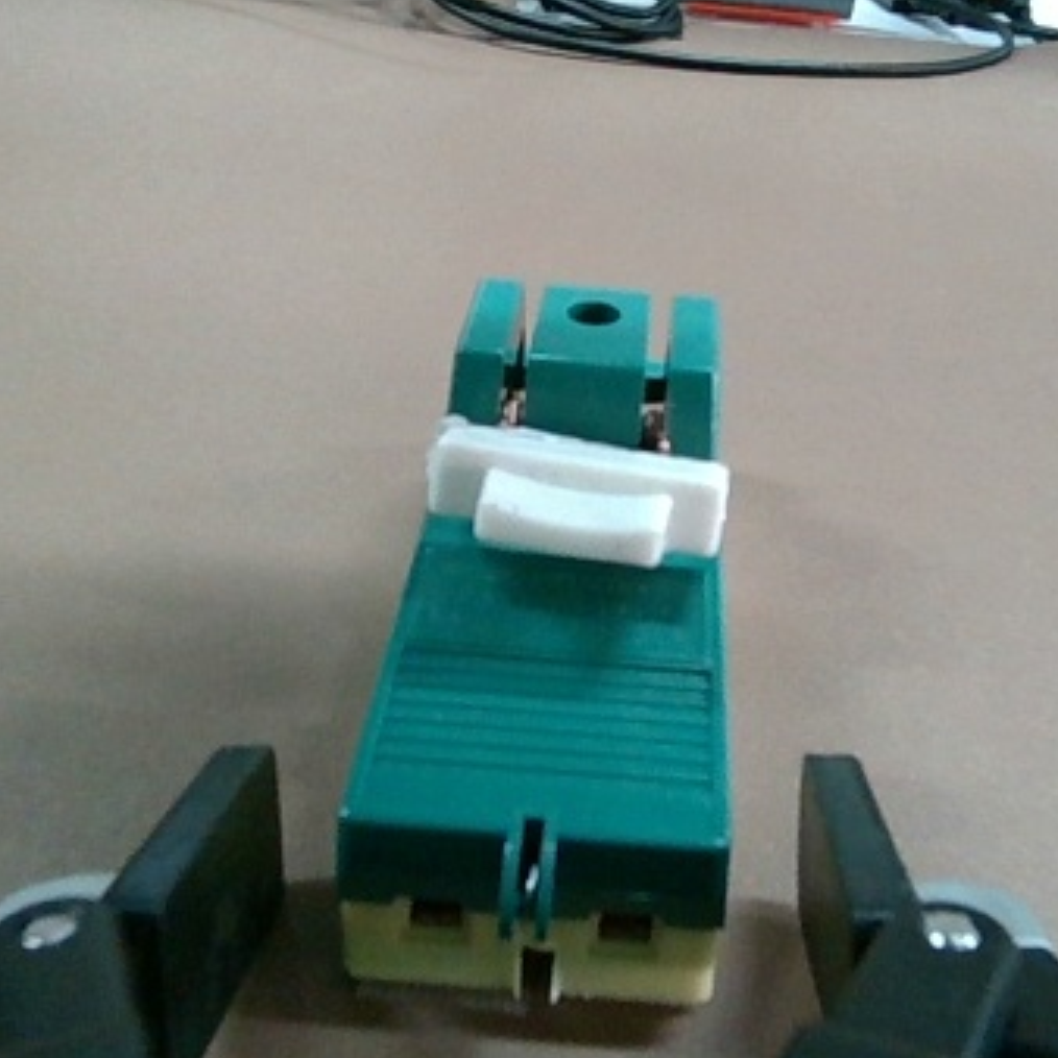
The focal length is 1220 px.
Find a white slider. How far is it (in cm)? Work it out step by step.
Position in the image: (552, 496)
Edge pixels: (430, 474), (723, 521)
Size in the image = sqrt((723 - 430)^2 + (521 - 474)^2) = 297 px
Real size ≈ 3.7 cm
Depth = focal length * real size / size in the image = 1220 * 3.7 / 297 = 15.2 cm
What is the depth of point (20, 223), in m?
0.324
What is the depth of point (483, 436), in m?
0.156
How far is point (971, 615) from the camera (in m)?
0.211
